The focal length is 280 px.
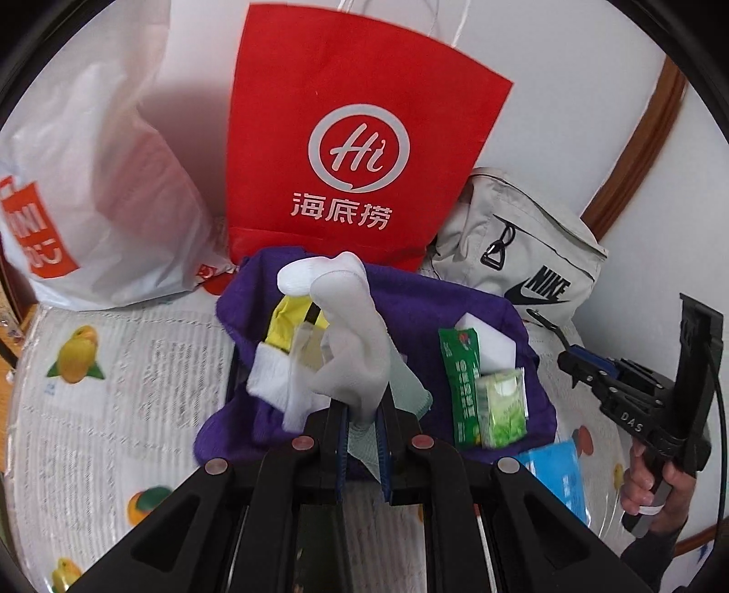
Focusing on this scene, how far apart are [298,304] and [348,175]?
12.2 centimetres

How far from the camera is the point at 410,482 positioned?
0.221ft

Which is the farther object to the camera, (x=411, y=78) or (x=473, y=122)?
(x=473, y=122)

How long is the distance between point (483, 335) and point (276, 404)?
0.229 meters

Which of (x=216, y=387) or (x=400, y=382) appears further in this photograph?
(x=216, y=387)

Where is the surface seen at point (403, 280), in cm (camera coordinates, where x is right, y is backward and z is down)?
(4.9, -31.3, -4.1)

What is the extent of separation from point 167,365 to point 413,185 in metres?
0.278

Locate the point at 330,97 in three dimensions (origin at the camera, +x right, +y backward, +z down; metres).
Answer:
(-0.022, -0.163, -0.165)

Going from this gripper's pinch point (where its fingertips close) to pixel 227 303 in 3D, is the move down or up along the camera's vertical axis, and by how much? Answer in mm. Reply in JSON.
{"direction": "up", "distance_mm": 46}

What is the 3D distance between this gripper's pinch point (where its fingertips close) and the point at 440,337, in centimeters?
15.7

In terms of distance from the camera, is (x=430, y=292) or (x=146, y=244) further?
(x=430, y=292)

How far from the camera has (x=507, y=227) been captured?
0.312m

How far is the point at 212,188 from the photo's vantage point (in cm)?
29.8

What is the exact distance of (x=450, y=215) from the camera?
0.338 meters

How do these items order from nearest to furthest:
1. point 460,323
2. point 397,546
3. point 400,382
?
point 400,382, point 397,546, point 460,323

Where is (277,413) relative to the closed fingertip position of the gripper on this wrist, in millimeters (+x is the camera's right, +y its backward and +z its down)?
(-65, -76, 42)

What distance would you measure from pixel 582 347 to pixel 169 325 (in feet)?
1.309

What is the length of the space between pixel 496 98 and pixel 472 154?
6.3 centimetres

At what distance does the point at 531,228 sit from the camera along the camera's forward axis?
30.6 centimetres

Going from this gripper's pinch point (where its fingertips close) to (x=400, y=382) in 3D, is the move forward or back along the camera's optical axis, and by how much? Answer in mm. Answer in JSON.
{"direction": "forward", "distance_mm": 22}

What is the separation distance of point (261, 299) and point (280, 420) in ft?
0.363

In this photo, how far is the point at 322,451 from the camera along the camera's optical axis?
0.076m

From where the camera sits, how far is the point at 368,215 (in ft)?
0.857

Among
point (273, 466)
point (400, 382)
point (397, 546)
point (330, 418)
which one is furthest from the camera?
point (397, 546)

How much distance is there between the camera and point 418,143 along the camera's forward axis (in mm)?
201

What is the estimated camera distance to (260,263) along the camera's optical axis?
260 mm

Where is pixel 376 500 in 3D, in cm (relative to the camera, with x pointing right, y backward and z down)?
(1.3, -19.5, 15.1)
